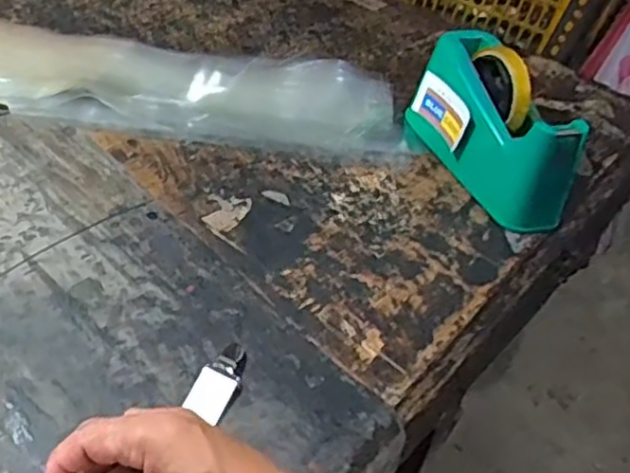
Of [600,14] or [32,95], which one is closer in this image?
[32,95]

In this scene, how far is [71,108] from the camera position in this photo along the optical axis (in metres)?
0.68

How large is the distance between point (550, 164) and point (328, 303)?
0.771ft

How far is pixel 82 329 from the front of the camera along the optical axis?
0.50 metres

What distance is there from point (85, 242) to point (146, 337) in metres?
0.11

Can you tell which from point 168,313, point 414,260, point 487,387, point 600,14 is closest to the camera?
point 168,313

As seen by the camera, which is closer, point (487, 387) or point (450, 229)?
point (450, 229)

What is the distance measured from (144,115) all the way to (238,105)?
0.354 feet

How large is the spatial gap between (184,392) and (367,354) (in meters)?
0.14

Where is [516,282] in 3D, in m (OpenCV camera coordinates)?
(0.171, 0.037, 0.645)

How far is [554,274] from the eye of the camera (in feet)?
2.35

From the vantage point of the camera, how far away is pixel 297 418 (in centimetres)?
48.9

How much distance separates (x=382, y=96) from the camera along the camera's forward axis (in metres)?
0.77

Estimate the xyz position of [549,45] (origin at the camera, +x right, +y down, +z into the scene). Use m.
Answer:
(0.300, -0.250, 0.926)

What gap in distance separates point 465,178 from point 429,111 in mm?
78

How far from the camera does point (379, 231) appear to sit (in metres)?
0.64

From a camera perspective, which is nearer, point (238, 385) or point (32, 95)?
point (238, 385)

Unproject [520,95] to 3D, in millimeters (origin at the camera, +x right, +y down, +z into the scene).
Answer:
(184, -131, 652)

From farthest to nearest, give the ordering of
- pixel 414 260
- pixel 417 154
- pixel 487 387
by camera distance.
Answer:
pixel 487 387 > pixel 417 154 > pixel 414 260

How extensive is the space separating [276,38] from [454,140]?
296 mm

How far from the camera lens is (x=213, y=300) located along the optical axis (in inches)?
21.47

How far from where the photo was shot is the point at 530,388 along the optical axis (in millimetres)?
1600

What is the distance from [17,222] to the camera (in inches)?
22.03
